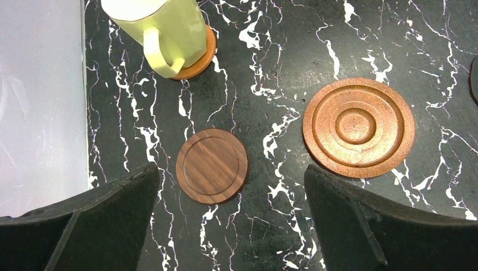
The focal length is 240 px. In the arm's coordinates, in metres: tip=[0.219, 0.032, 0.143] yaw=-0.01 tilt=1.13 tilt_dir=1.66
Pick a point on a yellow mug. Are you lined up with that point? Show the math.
Yellow mug: pixel (163, 22)
Spot straight below the gripper: (257, 181)
Gap right in the image ~ -0.072 m
Gap up in the image ~ 0.141 m
Image right, in the arm's axes = (cos(yaw), sin(yaw)) = (cos(-0.01), sin(-0.01)) = (1.000, -0.010)
Image up, in the arm's axes = (-sin(yaw), cos(yaw)) = (0.010, 1.000)
Move = gap right * image right + gap up * image up = -0.072 * (1.000, -0.010) + 0.141 * (0.010, 1.000) = (-0.071, 0.142) m
New position = tip + move = (0.219, 0.032) + (-0.071, 0.142) = (0.148, 0.174) m
Distance to move = sqrt((-0.071)**2 + 0.142**2) = 0.159 m
Lined up (within 0.02 m)? 0.159 >= 0.02, so no
